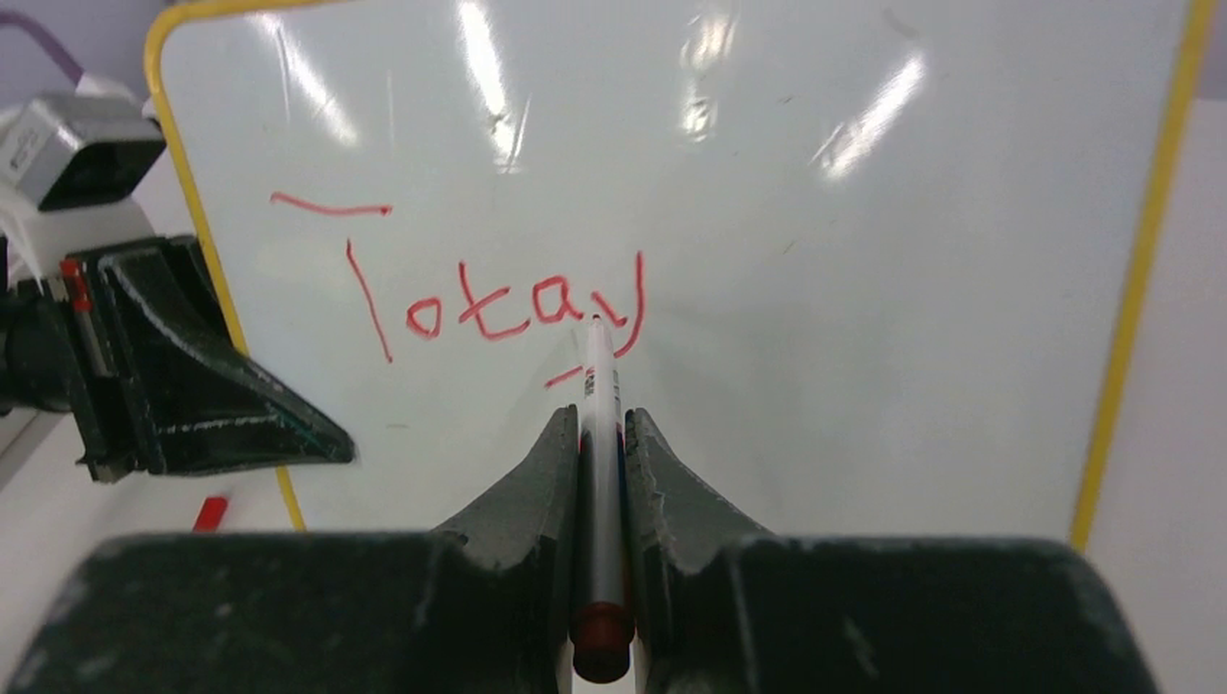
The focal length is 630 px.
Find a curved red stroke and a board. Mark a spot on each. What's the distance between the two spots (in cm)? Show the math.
Curved red stroke: at (278, 195), depth ≈ 24.5 cm
Board: at (815, 184), depth ≈ 20.5 cm
Gap across the image ≈ 19.8 cm
Depth gap = 24.5 − 20.5 = 4.0 cm
Total distance = √(gap across the image² + depth gap²) = √(19.8² + 4.0²) = 20.2 cm
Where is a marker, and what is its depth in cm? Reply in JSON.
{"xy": [602, 622], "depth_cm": 8.4}
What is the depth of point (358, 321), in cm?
26.2
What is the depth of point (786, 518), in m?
0.26
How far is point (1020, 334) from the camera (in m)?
0.21
